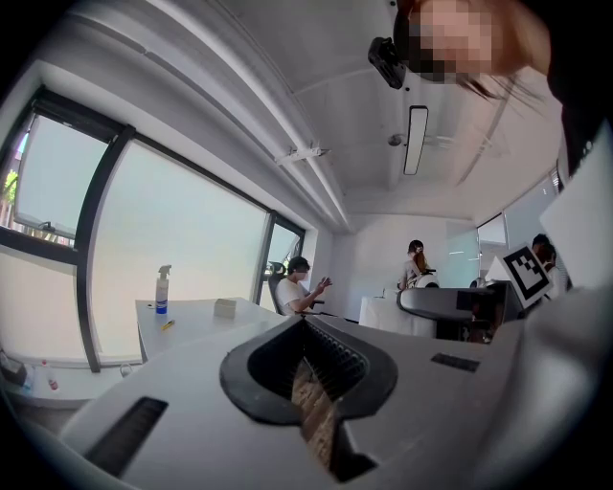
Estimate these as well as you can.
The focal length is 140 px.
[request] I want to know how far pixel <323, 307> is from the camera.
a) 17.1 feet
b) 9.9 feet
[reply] b
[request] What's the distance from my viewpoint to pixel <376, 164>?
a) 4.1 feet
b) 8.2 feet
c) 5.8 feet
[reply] b
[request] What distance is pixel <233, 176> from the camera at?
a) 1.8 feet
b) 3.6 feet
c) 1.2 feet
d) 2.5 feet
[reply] b
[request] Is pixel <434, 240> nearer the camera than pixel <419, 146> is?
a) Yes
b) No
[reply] b
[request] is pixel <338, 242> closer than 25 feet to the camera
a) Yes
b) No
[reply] a
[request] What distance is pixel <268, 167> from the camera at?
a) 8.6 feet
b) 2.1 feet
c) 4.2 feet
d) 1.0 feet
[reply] c
